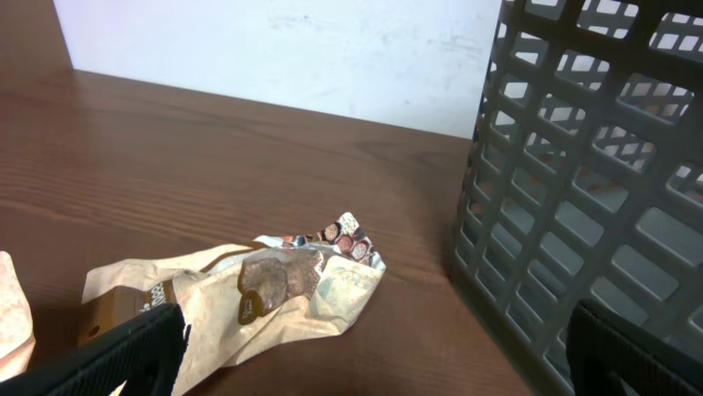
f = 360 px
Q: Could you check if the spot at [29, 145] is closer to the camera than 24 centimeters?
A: nope
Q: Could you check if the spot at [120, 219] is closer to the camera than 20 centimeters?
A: nope
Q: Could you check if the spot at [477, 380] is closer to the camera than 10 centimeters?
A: nope
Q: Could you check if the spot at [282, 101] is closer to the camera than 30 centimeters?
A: nope
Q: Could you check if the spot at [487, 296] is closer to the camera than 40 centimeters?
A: yep
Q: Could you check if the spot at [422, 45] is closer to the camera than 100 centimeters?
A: yep
